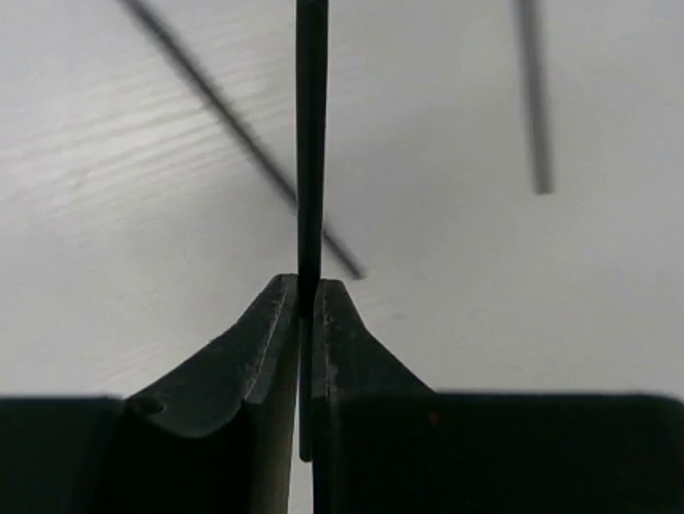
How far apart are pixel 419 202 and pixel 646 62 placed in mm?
106

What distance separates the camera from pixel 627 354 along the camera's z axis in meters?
0.272

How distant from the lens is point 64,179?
0.756 feet

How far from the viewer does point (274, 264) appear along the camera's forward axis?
0.247m

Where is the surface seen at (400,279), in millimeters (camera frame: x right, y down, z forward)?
(23, 9, 253)

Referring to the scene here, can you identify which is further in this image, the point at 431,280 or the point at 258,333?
the point at 431,280

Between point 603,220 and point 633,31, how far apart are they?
0.076 m

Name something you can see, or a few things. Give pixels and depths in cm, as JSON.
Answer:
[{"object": "thin black stick", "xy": [310, 115], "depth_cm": 12.1}]

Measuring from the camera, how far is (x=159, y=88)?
226 mm

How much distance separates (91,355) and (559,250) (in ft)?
0.636

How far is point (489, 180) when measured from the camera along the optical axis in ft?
0.812

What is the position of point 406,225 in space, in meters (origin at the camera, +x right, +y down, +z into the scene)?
(0.026, -0.013, 0.248)

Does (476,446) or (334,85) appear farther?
(334,85)

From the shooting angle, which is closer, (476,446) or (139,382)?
(476,446)

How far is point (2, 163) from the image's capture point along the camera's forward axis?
22.7cm

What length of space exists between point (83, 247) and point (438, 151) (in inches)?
5.60

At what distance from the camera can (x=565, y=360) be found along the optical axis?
0.883 feet

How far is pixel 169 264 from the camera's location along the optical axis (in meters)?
0.242
